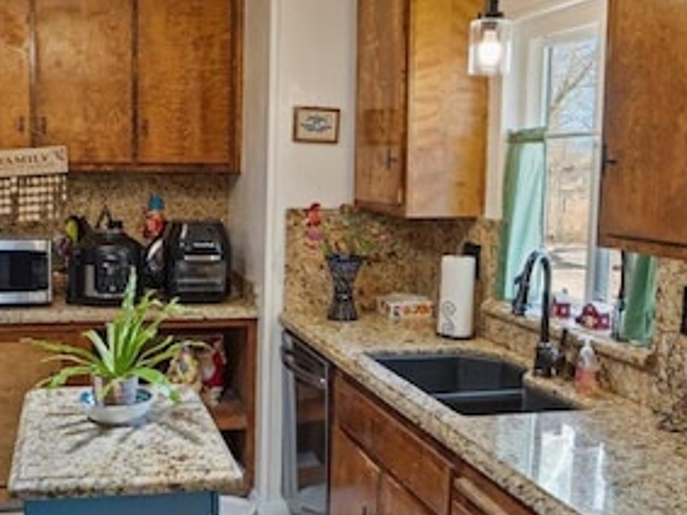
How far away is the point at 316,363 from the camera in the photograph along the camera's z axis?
3.11m

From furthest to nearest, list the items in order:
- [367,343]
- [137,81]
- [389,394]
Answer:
[137,81]
[367,343]
[389,394]

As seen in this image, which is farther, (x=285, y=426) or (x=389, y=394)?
(x=285, y=426)

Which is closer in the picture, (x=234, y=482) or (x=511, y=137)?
(x=234, y=482)

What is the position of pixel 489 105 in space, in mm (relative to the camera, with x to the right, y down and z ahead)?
(516, -549, 3190)

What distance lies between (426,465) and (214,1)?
244cm

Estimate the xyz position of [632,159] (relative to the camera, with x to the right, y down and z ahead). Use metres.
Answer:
(0.62, -0.21, 1.97)

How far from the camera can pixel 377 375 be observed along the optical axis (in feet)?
8.42

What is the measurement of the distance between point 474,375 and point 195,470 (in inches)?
55.4

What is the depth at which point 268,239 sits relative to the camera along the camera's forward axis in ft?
11.5

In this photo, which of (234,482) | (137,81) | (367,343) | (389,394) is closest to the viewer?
(234,482)

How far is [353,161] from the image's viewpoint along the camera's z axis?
3.57 metres

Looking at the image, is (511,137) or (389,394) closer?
(389,394)

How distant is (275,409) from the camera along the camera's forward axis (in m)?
3.61

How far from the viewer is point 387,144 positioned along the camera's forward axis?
325cm

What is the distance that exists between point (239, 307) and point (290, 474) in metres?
0.72

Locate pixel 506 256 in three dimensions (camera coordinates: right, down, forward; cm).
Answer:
(56, 0, 311)

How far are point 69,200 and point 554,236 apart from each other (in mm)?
2212

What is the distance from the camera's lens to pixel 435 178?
316 cm

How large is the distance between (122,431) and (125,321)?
0.25 m

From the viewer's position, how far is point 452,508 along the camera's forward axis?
2097mm

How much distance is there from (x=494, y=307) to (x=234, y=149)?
4.80 ft

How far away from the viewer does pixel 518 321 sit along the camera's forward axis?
9.49ft
